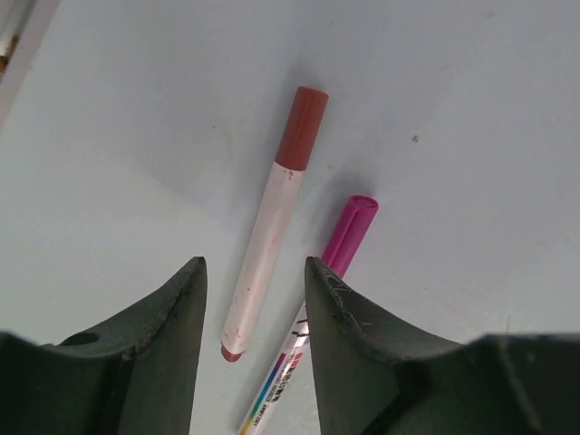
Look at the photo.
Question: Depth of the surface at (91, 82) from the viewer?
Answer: 5.9 inches.

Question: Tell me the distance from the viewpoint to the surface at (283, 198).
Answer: 6.1 inches.

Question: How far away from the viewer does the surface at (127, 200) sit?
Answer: 6.5 inches.

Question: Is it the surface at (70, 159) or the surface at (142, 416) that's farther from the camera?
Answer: The surface at (70, 159).

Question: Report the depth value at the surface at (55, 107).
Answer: 6.0 inches.

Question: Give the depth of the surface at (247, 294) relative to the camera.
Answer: 6.6 inches.

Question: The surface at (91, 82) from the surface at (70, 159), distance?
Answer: 1.3 inches.

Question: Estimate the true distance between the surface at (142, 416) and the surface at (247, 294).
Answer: 4.1 inches.

